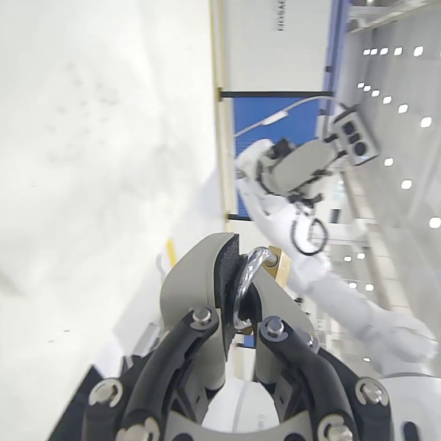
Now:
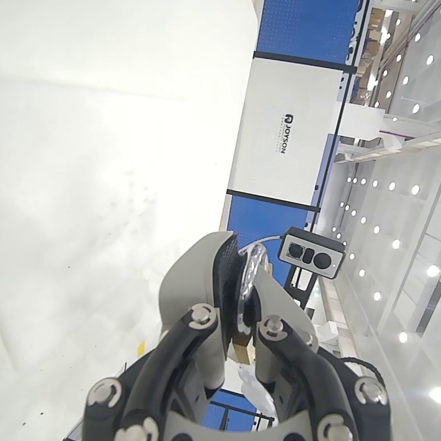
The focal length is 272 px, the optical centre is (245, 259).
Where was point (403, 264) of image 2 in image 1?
[434, 144]
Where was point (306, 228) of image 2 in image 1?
[320, 122]
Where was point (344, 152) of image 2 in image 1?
[357, 17]
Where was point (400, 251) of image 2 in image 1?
[431, 129]
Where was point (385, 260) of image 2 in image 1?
[414, 143]
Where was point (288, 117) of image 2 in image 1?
out of view
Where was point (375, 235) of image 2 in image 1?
[402, 115]
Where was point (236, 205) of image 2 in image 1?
[238, 109]
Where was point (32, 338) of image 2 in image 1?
[22, 263]
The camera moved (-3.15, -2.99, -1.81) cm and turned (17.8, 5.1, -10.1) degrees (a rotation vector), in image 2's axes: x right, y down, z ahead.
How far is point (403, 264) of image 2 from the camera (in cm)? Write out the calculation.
Match in image 1: (434, 144)
Lens distortion: too large to triangulate
Estimated depth ≈ 987.1 cm
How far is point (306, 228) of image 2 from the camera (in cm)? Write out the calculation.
Match in image 1: (320, 122)
Lens distortion: small
Without the rotation = (320, 122) rotated by (-17.8, -5.1, 10.1) degrees = (302, 229)
Shift in x = 302 - 306 = -4 px, too small to triangulate
Estimated depth ≈ 304.2 cm
